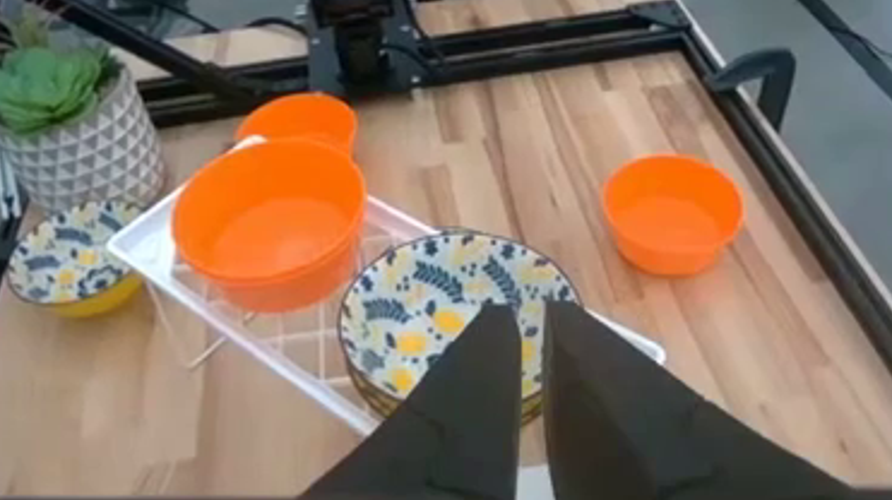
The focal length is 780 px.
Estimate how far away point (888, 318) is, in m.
0.608
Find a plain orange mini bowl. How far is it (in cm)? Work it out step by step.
Position in the image: (669, 198)
Endpoints: (607, 216), (741, 216)
Size in pixels = 741 − 607 = 134 px
Physical size ≈ 11.4 cm
Distance = focal length × physical size / size in pixels = 780 × 11.4 / 134 = 66.4 cm
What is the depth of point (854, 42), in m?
2.377
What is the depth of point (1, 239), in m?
0.753
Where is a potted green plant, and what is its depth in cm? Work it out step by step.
Position in the image: (66, 116)
Endpoints: (17, 18), (107, 199)
Size in pixels = √((107 − 17)² + (199 − 18)²) = 202 px
Physical size ≈ 17.9 cm
Distance = focal length × physical size / size in pixels = 780 × 17.9 / 202 = 69.1 cm
